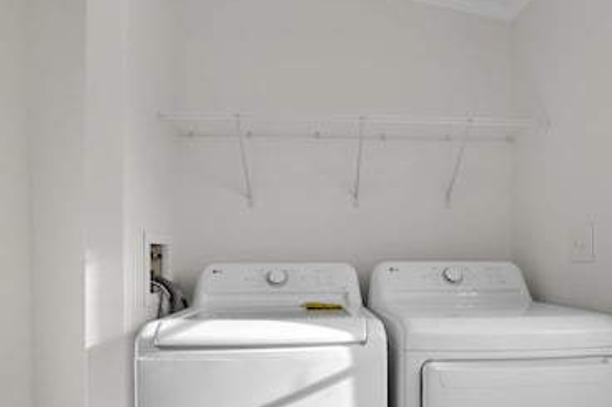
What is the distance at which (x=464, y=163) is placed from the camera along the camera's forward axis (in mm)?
2169

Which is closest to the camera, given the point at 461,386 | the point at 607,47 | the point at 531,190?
the point at 461,386

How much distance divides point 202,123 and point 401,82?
872 mm

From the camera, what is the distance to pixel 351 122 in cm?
212

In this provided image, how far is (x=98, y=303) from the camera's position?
56.3 inches

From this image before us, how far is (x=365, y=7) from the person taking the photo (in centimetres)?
225

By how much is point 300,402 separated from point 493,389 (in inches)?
20.6

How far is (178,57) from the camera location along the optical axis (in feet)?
7.29

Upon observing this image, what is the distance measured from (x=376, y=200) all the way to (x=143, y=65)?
3.38 ft

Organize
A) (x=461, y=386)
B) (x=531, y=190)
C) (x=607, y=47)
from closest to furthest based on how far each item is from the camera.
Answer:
1. (x=461, y=386)
2. (x=607, y=47)
3. (x=531, y=190)

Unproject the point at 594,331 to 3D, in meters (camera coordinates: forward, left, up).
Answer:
(1.28, -0.80, -0.35)

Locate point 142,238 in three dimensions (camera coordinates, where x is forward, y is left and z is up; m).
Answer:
(1.61, 0.51, -0.12)

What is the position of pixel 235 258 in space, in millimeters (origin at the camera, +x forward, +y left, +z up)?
(2110, 294, -240)

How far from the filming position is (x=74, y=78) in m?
2.20

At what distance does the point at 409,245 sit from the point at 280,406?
1056mm

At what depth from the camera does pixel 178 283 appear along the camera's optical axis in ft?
6.81

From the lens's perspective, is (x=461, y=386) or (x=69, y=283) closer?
(x=461, y=386)

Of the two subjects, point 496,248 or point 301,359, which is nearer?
point 301,359

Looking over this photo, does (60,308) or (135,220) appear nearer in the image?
(135,220)

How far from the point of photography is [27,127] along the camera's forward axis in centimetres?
217

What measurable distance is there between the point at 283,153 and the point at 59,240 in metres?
0.99

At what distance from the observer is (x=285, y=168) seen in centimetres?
215

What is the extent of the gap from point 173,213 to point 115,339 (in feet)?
2.32
